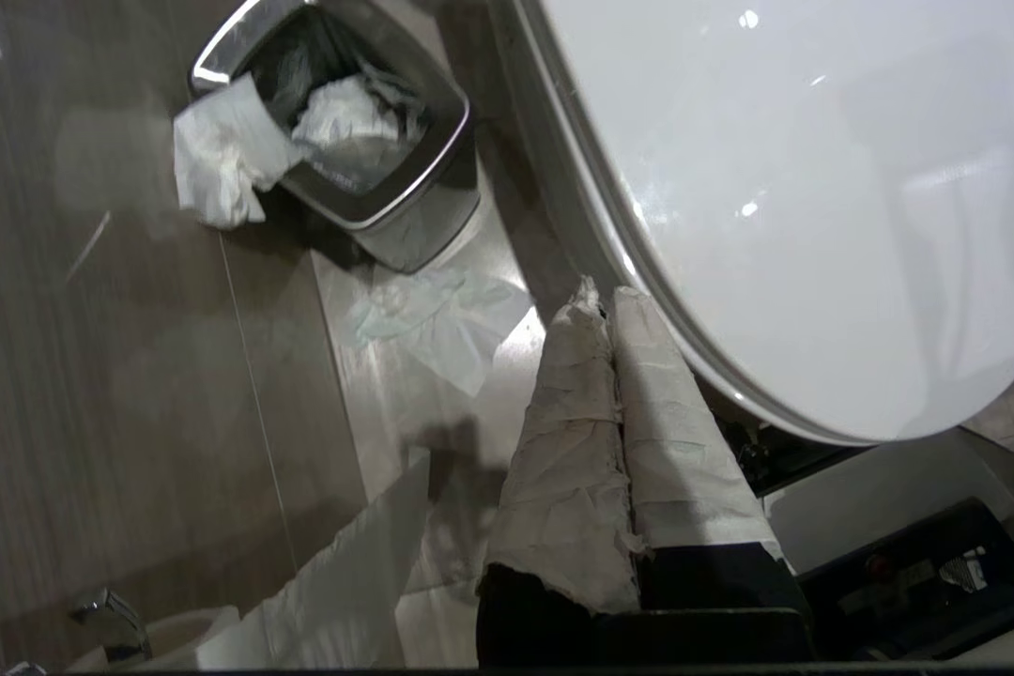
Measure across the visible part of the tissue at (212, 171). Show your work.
True span: about 10.6 cm
Opposite edges: (178, 197), (277, 126)
Span in pixels = sqrt((277 - 178)^2 + (197 - 126)^2) = 122 px
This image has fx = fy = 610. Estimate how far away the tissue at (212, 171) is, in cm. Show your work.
Depth = focal length * true span / span in pixels = 610 * 10.6 / 122 = 53.0 cm
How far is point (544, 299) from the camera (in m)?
0.88
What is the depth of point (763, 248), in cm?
42.3
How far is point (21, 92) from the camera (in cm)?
35.7
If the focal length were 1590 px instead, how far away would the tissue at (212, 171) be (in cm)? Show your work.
Depth = focal length * true span / span in pixels = 1590 * 10.6 / 122 = 138.1 cm
